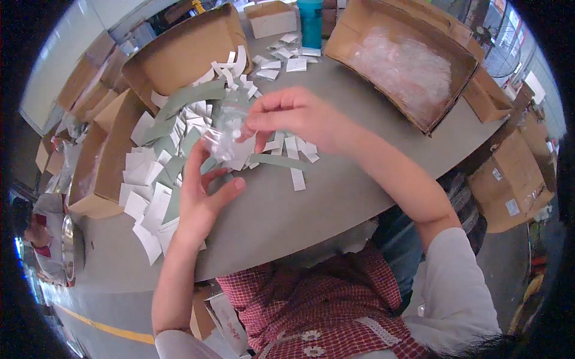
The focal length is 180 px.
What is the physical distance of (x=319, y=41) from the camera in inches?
16.66

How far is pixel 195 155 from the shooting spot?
22.2cm

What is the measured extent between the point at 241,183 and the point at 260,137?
69 millimetres

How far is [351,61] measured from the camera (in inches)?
15.08

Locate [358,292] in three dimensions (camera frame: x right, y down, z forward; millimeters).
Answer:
(156, 264, 352)

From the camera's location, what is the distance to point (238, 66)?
1.379 feet

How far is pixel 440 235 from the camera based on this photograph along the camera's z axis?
19.8 cm

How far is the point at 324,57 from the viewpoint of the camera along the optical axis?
418 mm

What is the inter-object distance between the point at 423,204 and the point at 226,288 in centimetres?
47.2

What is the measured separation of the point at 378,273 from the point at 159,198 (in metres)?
0.523

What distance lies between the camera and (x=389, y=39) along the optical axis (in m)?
0.300

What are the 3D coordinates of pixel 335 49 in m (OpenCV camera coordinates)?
(0.107, -0.320, 0.357)

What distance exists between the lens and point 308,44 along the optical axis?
0.431 meters

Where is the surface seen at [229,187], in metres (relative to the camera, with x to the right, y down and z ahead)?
(-0.086, 0.011, 0.243)

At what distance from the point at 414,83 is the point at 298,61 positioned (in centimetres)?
29.1

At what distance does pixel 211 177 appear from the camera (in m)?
0.298
